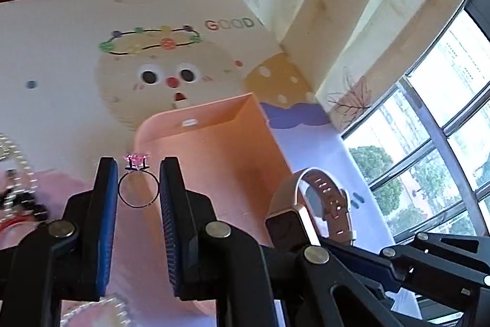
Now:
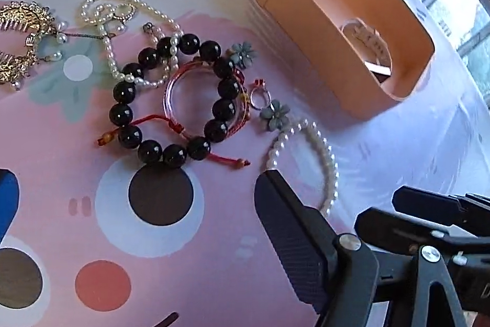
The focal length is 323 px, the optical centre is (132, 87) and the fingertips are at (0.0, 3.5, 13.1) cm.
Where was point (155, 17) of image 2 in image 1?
[20, 166]
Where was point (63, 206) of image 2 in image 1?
out of view
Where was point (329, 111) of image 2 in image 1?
[156, 297]
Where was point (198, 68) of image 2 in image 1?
[31, 222]
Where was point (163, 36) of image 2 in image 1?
[14, 187]
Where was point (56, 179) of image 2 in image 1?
out of view
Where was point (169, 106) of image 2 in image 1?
out of view
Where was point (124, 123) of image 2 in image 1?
out of view
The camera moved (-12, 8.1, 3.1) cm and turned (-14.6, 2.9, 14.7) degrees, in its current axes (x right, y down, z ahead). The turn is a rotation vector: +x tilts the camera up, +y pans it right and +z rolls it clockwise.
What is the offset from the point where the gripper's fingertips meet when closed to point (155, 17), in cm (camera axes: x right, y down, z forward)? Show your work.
In image 1: (20, 166)
Lens distortion: small
With the camera's turn undone = (20, 166) rotated by (14.6, -2.9, -14.7) degrees = (19, 111)
Disparity in x = 19 − 155 = -136 px
Pixels from centre = 19 − 132 = -113 px
Depth = (focal length × move right − pixels from centre × move ahead) ÷ disparity = (323 × (-12) − (-113) × 3.1) ÷ (-136) = (-3876 − (-350.3)) ÷ (-136) = -3525.7 ÷ (-136) = 25.9 cm
Right of the camera = (x − centre x) × depth ÷ focal length = (155 − 132) × 25.9 ÷ 323 = 1.8 cm
Down from the camera = (y − centre y) × depth ÷ focal length = (17 − 87) × 25.9 ÷ 323 = -5.6 cm
Offset = (right, down, depth) − fingertips = (1.8, -5.6, 25.9) − (0.0, 3.5, 13.1) = (1.8, -9.1, 12.8) cm
Would closing now pinch that exact spot? no
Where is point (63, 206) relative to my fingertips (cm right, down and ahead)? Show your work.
In image 1: out of view, so can't triangulate
Estimated depth ≈ 18.9 cm
Right of the camera ≈ -4.3 cm
Down from the camera ≈ 7.5 cm
Offset = (right, down, depth) − fingertips = (-4.3, 7.5, 18.9) − (0.0, 3.5, 13.1) = (-4.3, 4.0, 5.8) cm
Would closing now pinch that exact spot? no
